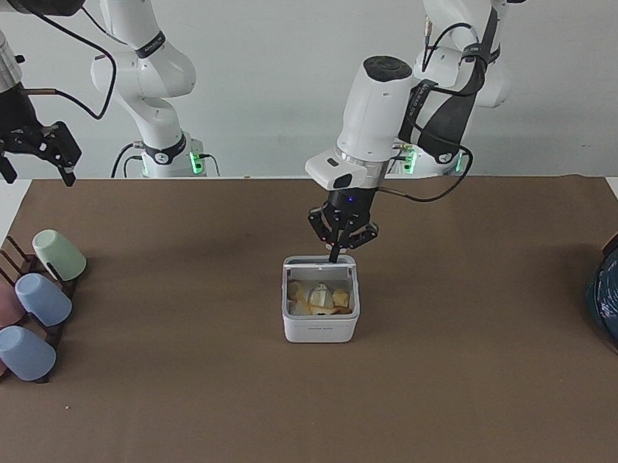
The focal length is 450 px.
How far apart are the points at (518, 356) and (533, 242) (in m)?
0.325
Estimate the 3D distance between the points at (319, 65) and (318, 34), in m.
0.118
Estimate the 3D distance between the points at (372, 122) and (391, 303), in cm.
49.0
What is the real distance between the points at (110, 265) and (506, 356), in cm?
90.5
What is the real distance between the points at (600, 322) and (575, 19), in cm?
116.6
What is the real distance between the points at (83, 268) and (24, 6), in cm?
60.3
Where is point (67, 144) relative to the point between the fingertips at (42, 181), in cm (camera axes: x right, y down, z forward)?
7.3, -4.0, -6.5
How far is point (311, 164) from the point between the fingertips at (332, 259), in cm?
21.9
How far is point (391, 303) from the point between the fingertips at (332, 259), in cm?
24.2
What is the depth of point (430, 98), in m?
0.674
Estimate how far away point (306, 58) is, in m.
1.625
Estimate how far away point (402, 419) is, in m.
0.865
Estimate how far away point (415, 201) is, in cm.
120.2
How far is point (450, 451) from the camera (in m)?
0.832
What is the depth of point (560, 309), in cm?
101.6
